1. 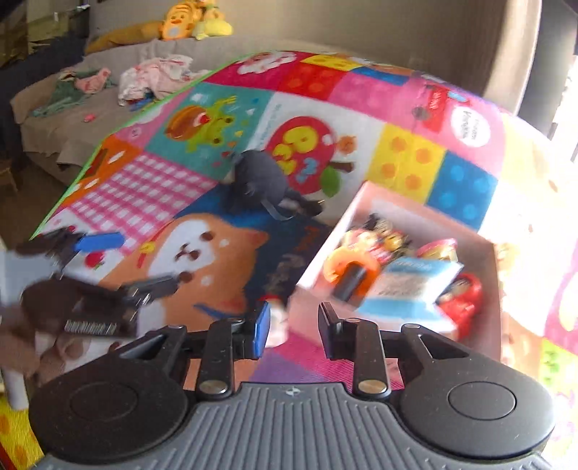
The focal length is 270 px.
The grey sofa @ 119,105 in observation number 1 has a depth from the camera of 919 mm.
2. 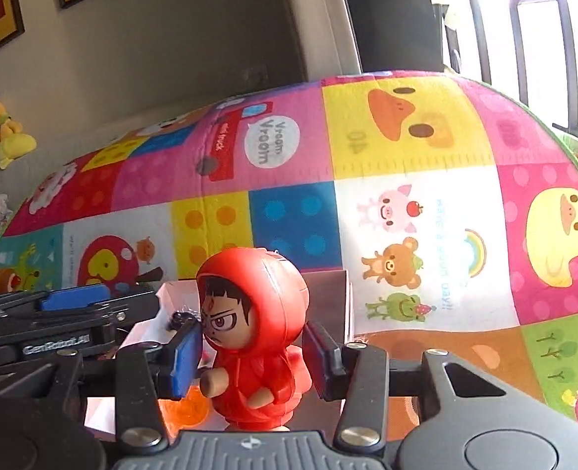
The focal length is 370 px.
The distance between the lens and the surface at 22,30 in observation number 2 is 1040 mm.
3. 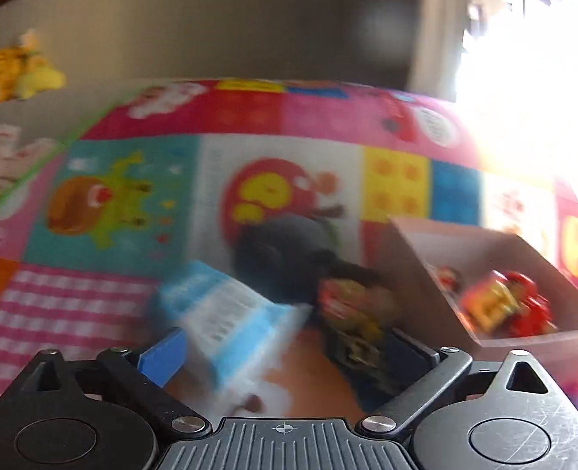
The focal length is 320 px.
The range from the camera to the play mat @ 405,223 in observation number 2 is 404 mm.
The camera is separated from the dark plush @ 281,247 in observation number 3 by 264 mm.
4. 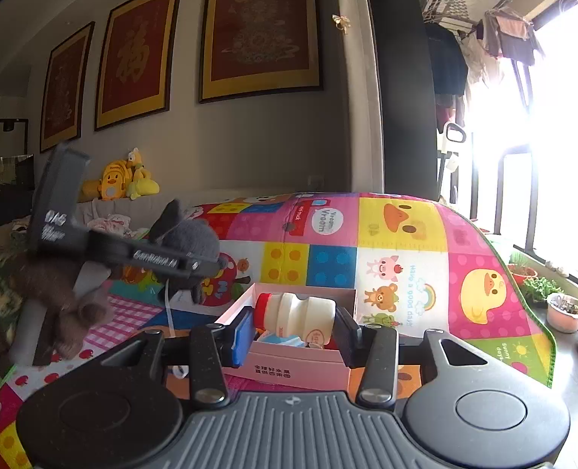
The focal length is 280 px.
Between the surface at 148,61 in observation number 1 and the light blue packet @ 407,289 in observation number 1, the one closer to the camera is the light blue packet @ 407,289 in observation number 1.
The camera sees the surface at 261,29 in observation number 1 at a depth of 1007 mm.
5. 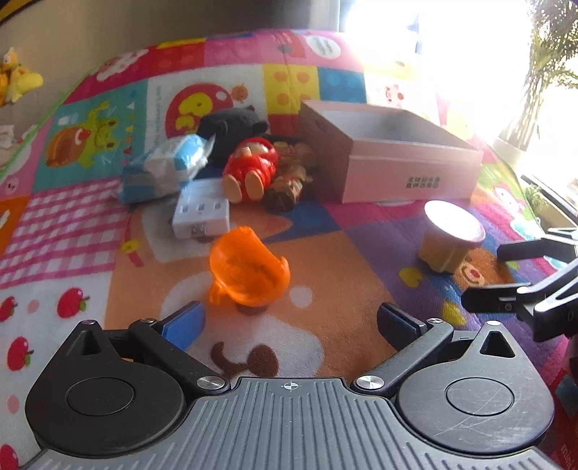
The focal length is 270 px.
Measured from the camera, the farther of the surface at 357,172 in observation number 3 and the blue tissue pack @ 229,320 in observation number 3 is the surface at 357,172 in observation number 3.
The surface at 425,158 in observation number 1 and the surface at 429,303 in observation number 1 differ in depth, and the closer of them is the surface at 429,303 in observation number 1.
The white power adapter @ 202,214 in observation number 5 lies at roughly 218 mm from the camera.
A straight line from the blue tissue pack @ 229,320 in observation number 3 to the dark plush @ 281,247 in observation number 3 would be 84 mm long.
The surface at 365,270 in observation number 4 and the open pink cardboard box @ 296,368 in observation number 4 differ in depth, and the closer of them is the open pink cardboard box @ 296,368 in observation number 4.
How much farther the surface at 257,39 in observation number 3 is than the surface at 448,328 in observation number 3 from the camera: 836 mm.
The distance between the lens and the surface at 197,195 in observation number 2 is 445 mm.
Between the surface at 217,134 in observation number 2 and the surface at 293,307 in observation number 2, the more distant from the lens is the surface at 217,134 in observation number 2.
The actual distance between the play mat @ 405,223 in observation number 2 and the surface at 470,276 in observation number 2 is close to 98 mm.
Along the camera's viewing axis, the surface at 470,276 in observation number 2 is 386 mm out.
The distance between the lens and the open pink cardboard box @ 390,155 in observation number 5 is 243 mm.
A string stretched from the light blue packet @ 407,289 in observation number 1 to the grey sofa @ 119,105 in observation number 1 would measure 1317 mm.
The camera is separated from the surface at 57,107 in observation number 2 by 1191 mm.
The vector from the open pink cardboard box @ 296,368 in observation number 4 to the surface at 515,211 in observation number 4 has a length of 3027 mm.
